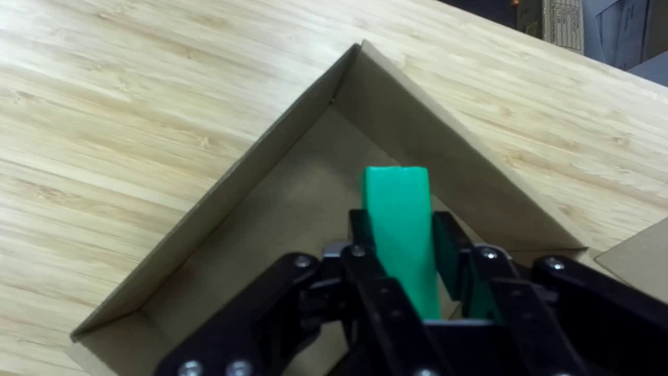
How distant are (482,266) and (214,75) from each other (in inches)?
7.34

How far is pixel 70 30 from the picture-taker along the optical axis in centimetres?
22.0

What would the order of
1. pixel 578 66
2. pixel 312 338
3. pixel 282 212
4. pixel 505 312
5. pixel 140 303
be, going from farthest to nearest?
pixel 578 66 > pixel 282 212 > pixel 140 303 > pixel 312 338 > pixel 505 312

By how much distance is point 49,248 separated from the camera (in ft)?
0.657

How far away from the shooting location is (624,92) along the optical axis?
0.943 ft

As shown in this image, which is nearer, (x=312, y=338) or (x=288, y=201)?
(x=312, y=338)

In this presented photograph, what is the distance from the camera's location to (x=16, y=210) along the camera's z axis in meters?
0.201

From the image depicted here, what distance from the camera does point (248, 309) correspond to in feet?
0.321

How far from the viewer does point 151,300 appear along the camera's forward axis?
0.665 ft

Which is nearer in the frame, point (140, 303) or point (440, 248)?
point (440, 248)

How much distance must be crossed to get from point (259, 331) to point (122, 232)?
0.497 ft

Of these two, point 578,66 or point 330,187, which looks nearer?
point 330,187

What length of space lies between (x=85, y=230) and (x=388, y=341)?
19.1 centimetres

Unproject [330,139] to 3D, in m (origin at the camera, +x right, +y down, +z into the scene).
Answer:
(-0.002, -0.031, 0.236)

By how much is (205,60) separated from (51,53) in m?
0.082

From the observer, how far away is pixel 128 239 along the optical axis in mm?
207

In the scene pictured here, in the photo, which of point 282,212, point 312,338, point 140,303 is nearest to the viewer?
point 312,338

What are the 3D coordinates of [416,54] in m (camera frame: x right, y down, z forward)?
(0.056, -0.092, 0.260)

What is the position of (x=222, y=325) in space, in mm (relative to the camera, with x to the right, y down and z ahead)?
(-27, 33, 92)

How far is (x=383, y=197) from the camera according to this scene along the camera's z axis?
16.5cm

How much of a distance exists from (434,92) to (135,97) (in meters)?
0.186

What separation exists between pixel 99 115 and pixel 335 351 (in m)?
0.188

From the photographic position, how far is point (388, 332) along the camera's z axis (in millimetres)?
84
